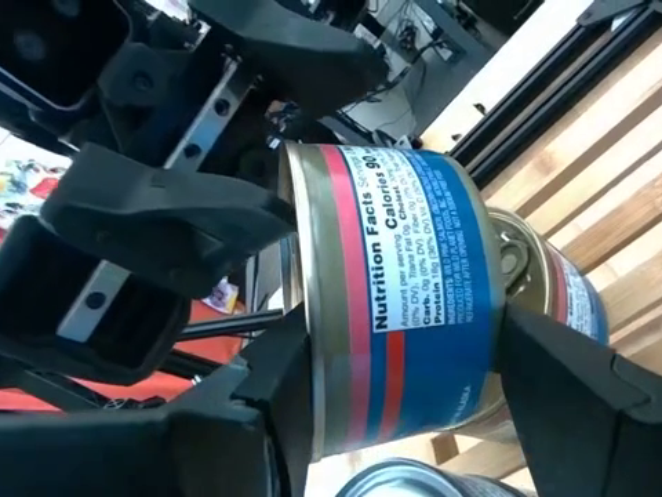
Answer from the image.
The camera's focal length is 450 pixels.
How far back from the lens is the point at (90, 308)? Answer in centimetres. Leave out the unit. 15.1
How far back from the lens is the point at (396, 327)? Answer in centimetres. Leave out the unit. 9.0
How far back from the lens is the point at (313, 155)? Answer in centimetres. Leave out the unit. 10.5
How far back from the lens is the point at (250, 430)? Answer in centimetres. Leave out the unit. 5.8
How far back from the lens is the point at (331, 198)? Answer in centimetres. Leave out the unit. 9.7
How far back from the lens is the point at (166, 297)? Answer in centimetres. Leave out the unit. 16.6
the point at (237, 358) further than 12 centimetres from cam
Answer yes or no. no
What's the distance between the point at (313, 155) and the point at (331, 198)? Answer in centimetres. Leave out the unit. 1.4
